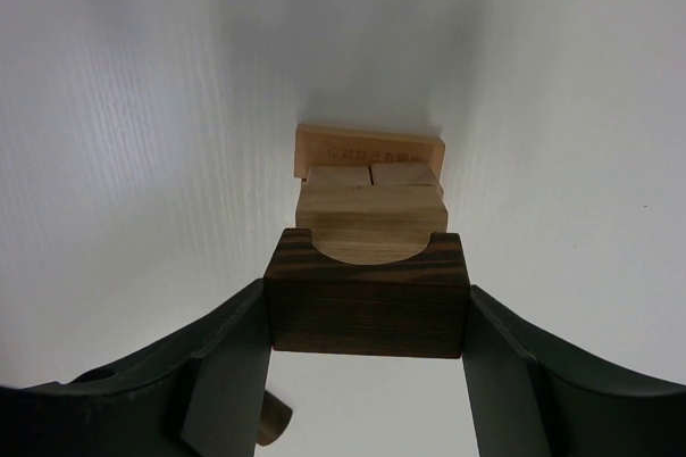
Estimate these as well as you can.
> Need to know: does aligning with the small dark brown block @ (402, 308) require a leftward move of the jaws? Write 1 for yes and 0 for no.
0
